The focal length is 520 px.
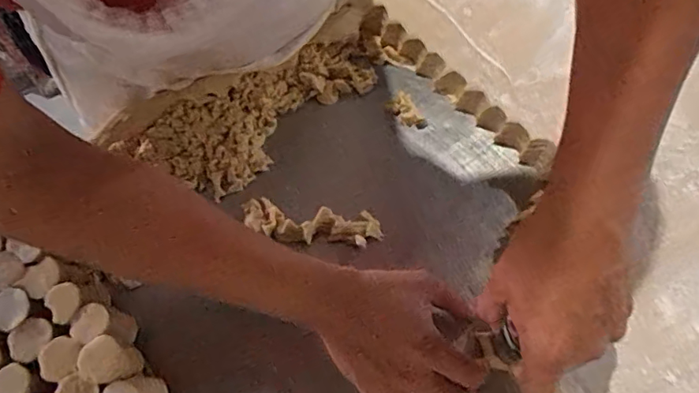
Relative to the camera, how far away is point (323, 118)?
723 mm

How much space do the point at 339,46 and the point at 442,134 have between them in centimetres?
15.9

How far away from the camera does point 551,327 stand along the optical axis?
1.092ft

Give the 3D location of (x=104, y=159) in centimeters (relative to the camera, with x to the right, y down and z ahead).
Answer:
(-18.6, -2.8, 39.5)

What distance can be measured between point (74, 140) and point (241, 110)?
0.665 ft

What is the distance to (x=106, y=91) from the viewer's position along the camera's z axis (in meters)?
0.537

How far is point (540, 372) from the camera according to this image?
352 mm

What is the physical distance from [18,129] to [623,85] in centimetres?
38.9

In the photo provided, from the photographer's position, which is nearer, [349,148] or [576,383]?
[576,383]

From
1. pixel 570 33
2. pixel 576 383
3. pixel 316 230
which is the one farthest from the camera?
pixel 570 33

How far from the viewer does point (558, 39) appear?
1.838ft

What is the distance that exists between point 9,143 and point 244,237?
0.177 m

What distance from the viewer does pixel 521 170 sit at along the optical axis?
545 millimetres

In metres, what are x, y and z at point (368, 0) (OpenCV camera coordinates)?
(0.022, -0.228, 0.606)

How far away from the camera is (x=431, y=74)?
0.589 m

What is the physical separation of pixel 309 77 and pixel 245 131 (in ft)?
0.310

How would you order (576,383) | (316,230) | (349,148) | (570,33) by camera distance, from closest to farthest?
1. (576,383)
2. (316,230)
3. (570,33)
4. (349,148)

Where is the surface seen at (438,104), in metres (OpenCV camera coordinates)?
(0.100, -0.104, 0.587)

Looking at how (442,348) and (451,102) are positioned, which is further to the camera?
(451,102)

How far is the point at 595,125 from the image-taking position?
0.302m

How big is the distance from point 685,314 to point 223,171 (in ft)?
1.428

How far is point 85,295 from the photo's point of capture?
1.374ft

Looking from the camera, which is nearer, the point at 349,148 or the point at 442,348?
the point at 442,348
